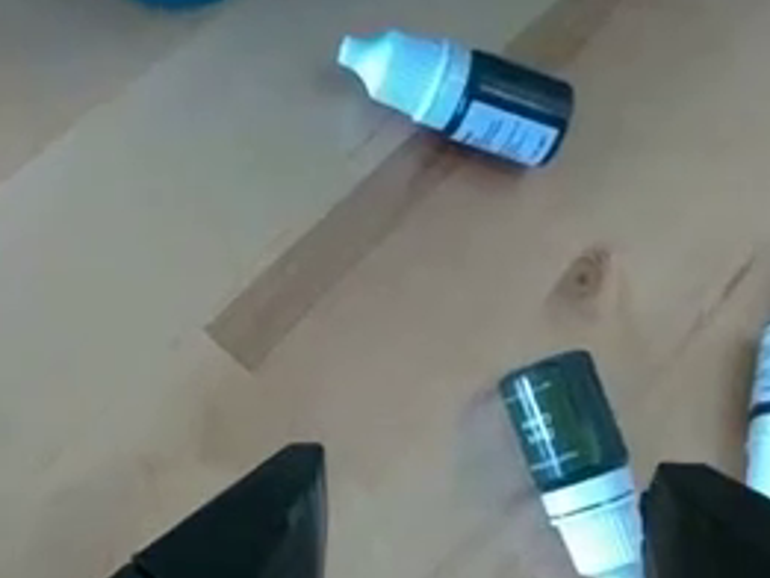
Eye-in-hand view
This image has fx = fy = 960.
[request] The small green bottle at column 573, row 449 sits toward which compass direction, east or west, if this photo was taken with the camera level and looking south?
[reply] west
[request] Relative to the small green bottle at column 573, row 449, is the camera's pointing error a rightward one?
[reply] no
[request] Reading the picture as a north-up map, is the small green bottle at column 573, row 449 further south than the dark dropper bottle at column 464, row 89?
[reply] yes
